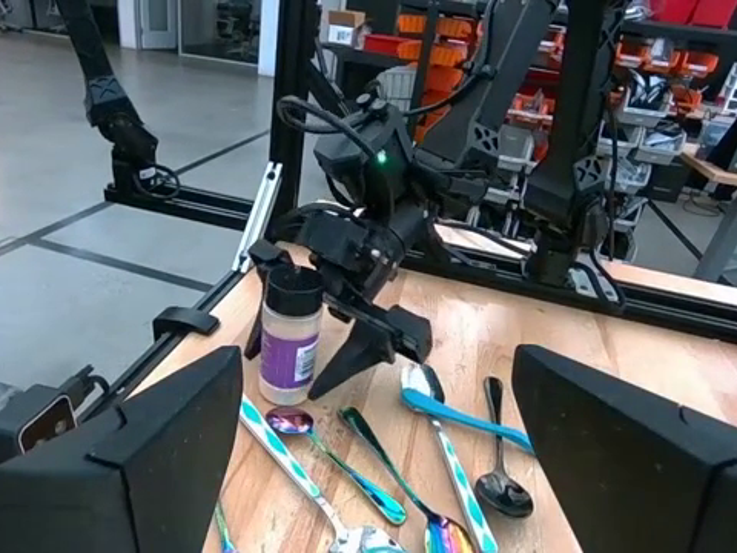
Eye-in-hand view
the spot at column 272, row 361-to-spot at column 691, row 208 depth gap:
361.5 centimetres.
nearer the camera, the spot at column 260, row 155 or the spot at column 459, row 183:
The spot at column 459, row 183.
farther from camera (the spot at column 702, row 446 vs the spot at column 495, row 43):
The spot at column 495, row 43.
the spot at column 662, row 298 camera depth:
67.0 centimetres.
